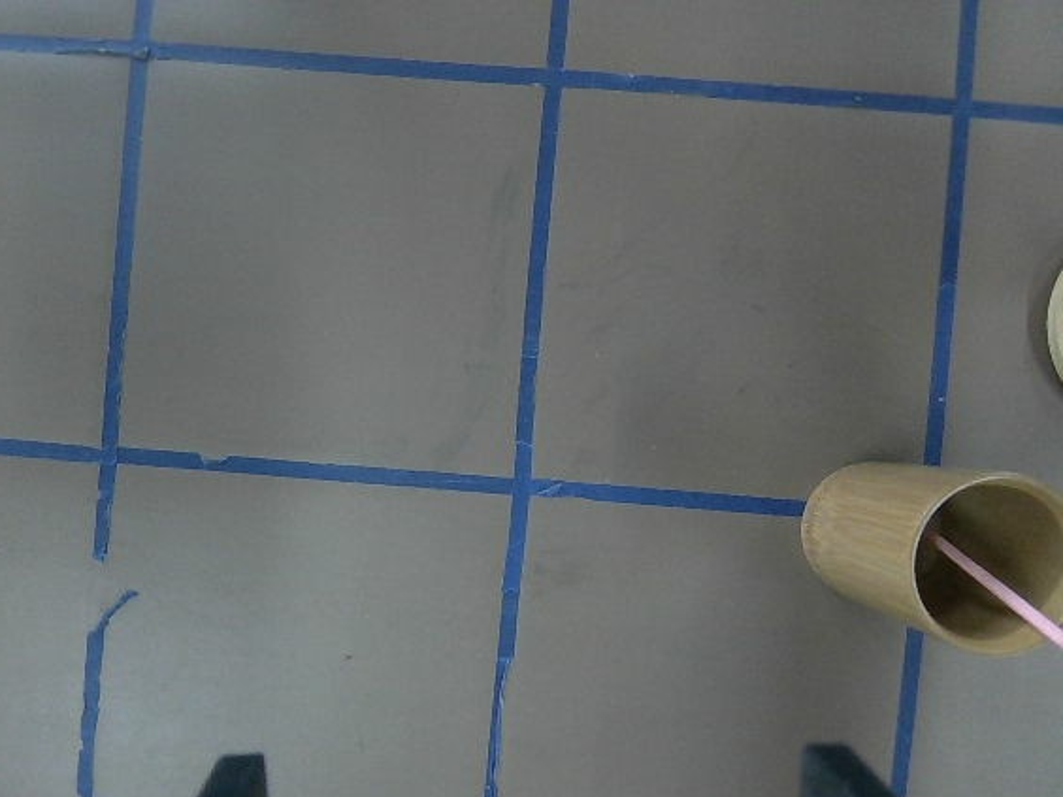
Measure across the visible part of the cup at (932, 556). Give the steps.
True span ≈ 7.7 cm
Edges: (926, 632), (940, 469)
Apparent span = √((940 - 926)² + (632 - 469)²) = 164 px
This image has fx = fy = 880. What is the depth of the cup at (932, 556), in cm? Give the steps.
Distance from the camera = focal length · true span / apparent span = 880 · 7.7 / 164 = 41.3 cm
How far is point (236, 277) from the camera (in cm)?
51.9
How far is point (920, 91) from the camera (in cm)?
50.7
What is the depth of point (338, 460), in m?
0.52
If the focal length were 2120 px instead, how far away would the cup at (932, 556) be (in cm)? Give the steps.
Distance from the camera = focal length · true span / apparent span = 2120 · 7.7 / 164 = 99.5 cm
